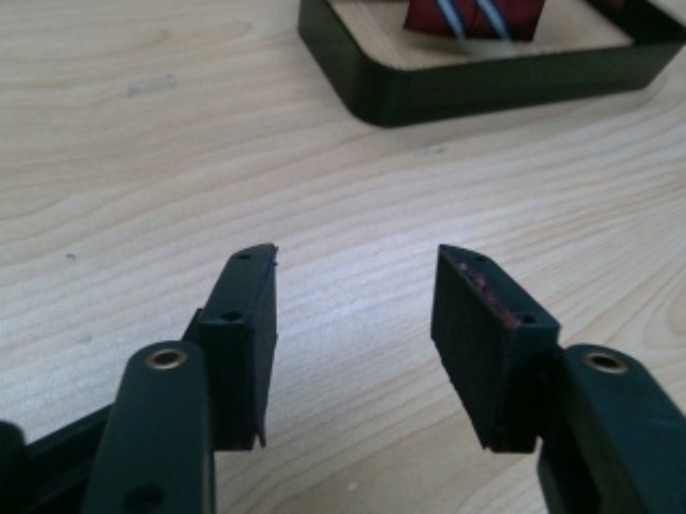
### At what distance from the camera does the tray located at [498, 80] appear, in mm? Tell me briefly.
The z-distance from the camera to the tray located at [498, 80] is 217mm.

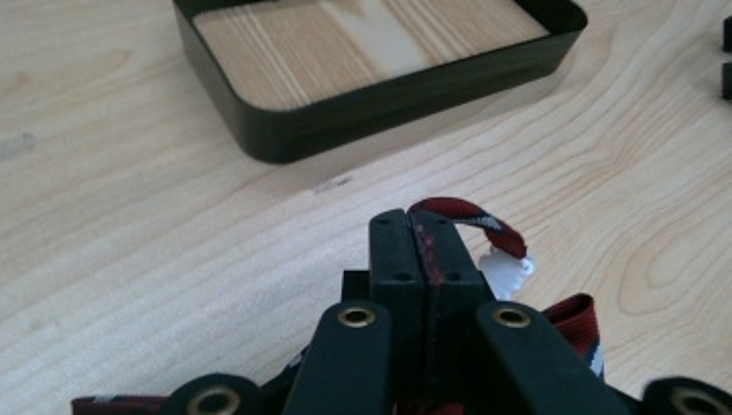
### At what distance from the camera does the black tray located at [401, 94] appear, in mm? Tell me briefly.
The z-distance from the camera to the black tray located at [401, 94] is 193mm.

